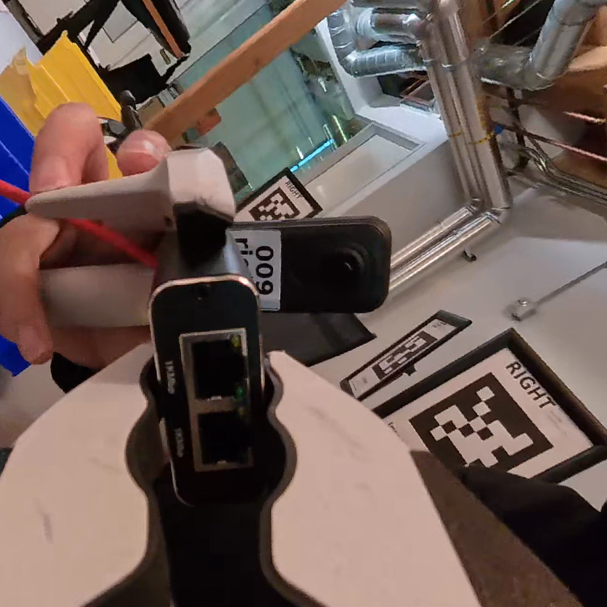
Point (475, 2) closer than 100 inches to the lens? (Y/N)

N

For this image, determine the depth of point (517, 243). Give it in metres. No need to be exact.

approximately 4.25 metres

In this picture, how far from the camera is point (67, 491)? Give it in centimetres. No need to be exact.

approximately 7 centimetres

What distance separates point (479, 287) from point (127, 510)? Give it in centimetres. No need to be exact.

approximately 421 centimetres

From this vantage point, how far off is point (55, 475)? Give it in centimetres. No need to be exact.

approximately 8 centimetres

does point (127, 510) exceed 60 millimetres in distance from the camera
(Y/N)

Y

